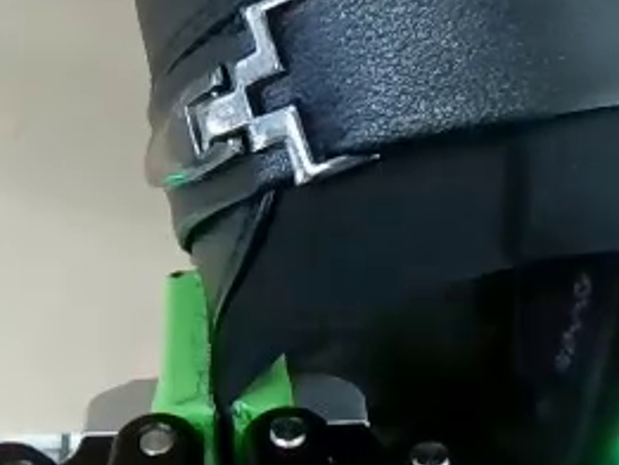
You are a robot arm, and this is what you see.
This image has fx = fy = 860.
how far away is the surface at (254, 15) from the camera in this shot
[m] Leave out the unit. 0.11
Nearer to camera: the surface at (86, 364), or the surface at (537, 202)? surface at (537, 202)
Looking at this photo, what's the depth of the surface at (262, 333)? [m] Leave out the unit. 0.11
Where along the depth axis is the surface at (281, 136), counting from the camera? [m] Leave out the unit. 0.10
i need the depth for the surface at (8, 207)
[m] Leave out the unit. 0.23
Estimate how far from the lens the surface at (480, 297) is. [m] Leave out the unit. 0.12
